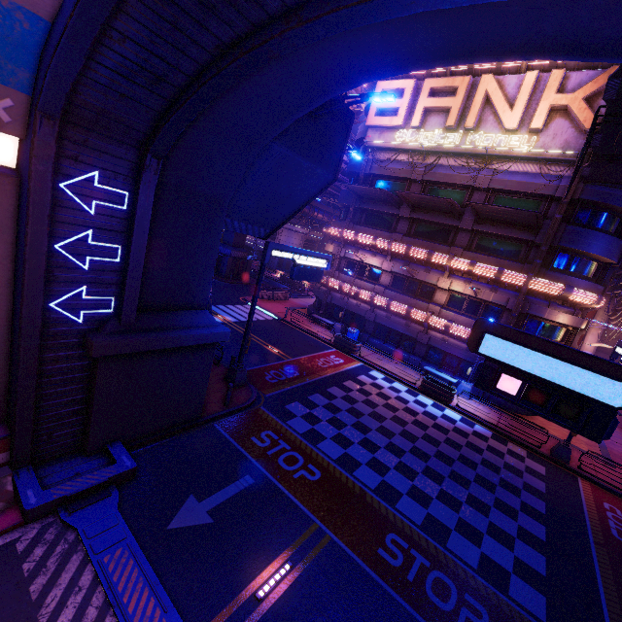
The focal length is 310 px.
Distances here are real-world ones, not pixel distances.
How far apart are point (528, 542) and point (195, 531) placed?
1149cm

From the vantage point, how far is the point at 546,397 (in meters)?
6.97

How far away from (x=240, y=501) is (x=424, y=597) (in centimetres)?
562

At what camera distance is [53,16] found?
5141 mm

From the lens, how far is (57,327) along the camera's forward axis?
25.9ft

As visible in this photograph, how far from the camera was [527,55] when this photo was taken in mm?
5355

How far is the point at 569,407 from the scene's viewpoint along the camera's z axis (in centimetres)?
671

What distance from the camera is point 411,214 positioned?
25.9m

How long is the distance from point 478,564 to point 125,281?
13590 mm

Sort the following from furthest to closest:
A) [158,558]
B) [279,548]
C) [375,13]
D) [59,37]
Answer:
[279,548] → [158,558] → [59,37] → [375,13]

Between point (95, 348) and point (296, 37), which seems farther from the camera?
point (95, 348)

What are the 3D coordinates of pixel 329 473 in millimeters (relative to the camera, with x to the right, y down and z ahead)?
(715, 6142, 11734)

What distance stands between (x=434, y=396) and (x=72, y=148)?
22.0m

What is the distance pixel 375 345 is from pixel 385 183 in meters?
14.6

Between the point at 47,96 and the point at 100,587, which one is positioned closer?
the point at 47,96

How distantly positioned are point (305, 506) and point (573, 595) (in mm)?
8658

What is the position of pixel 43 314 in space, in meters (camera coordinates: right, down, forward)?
(-6.36, 0.08, 7.39)

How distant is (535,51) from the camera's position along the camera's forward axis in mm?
5188

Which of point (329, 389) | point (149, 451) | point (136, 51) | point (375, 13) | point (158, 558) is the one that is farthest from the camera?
point (329, 389)

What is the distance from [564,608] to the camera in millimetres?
9078

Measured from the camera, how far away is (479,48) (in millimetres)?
5531

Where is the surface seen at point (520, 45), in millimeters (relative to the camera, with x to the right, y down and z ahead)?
(3483, -4420, 5172)
